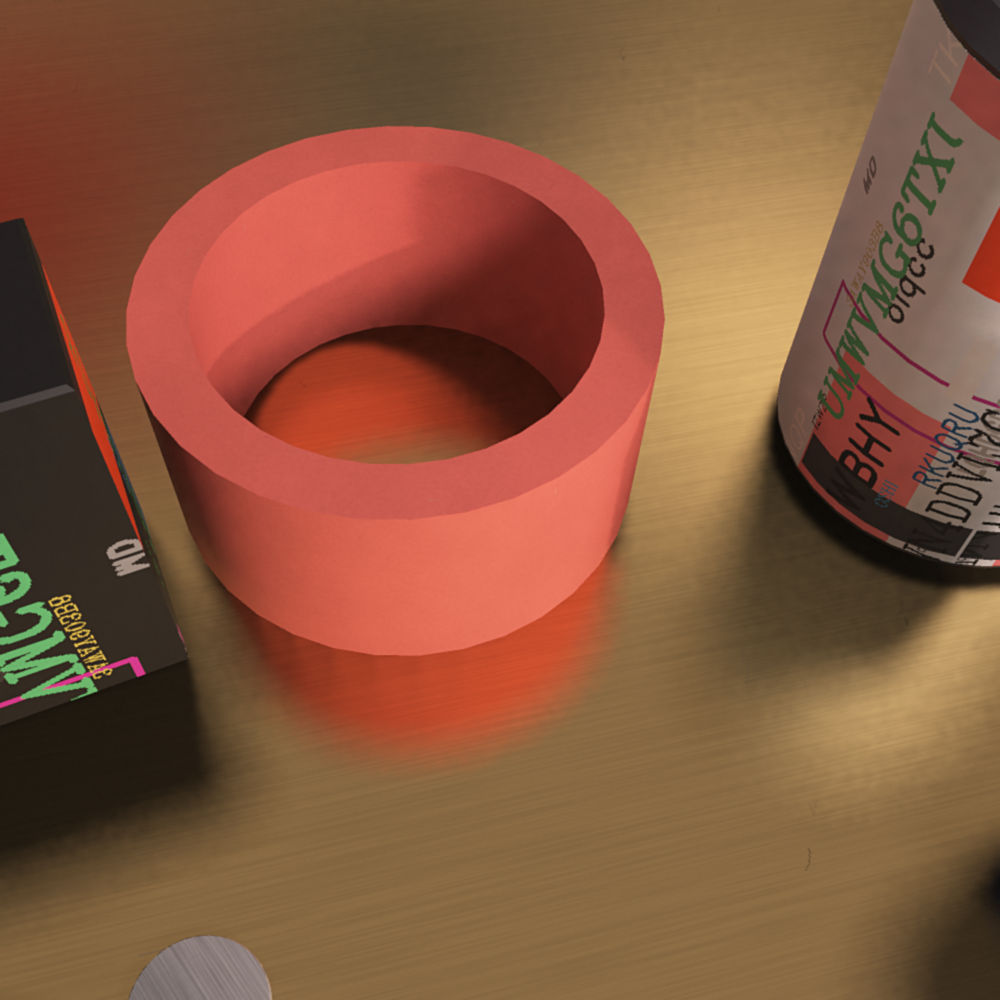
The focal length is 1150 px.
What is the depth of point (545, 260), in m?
0.238
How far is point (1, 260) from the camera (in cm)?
16.8
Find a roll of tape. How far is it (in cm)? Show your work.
Position in the image: (383, 263)
Edges: (327, 134), (505, 634)
Apparent size = √((505 − 327)² + (634 − 134)²) = 531 px
Actual size ≈ 10.8 cm
Distance = focal length × actual size ÷ apparent size = 1150 × 10.8 ÷ 531 = 23.4 cm
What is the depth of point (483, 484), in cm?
18.9
